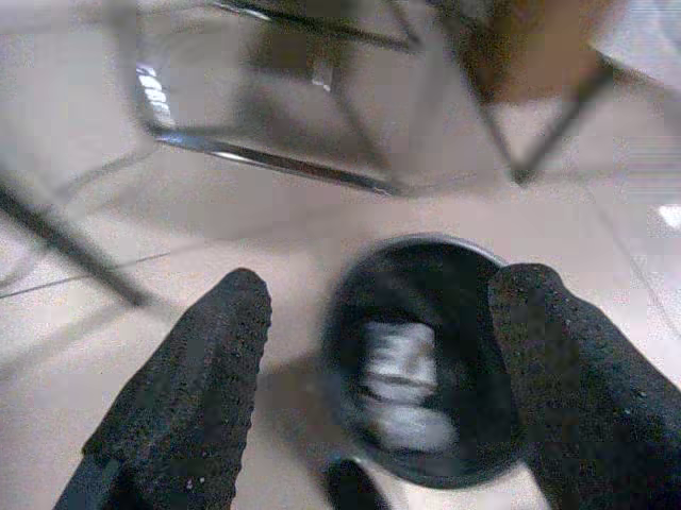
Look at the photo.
**From where the camera stands, is the spot at pixel [578, 352] or the spot at pixel [150, 302] closer?**
The spot at pixel [578, 352].

**Which sits in front relative to the camera, the spot at pixel [119, 324] or the spot at pixel [564, 390]?**
The spot at pixel [564, 390].

**What depth would a depth sensor at the camera report for the spot at pixel [92, 337]?**
62.7 cm.

**What's the straight distance from the spot at pixel [650, 313] over to the spot at pixel [119, 324]?**
88.6 cm.

**How much distance separates the camera from the spot at pixel [650, 313]?**
77.0 cm.

**Tell me the distance from the camera to the spot at pixel [651, 186].**
87.5 cm.

**How far does the spot at pixel [150, 302] sit from the spot at pixel [651, 186]?**
96.4 cm.

